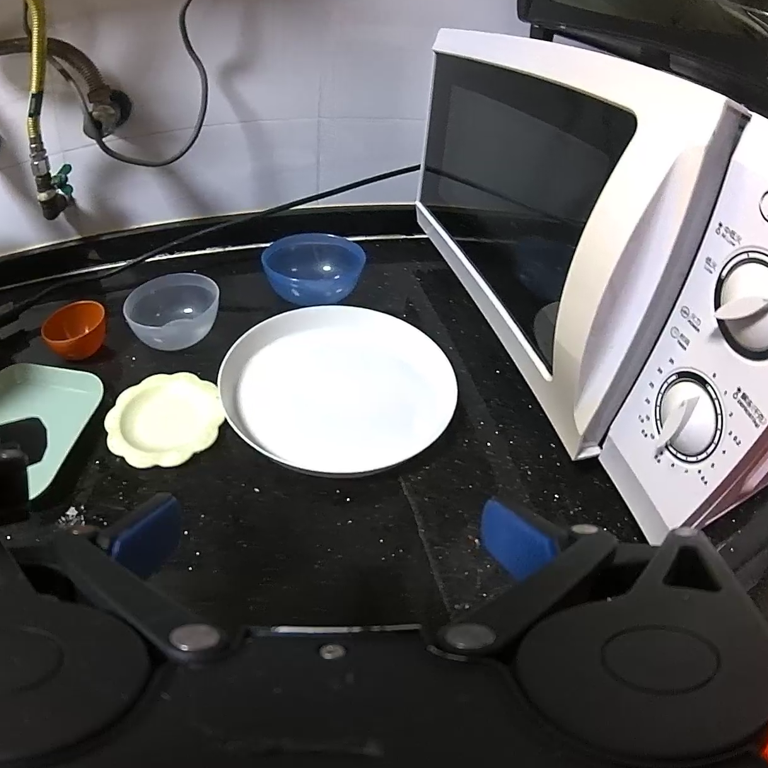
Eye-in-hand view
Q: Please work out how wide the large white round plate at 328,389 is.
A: about 18.3cm
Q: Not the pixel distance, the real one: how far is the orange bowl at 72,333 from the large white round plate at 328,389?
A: about 26.2cm
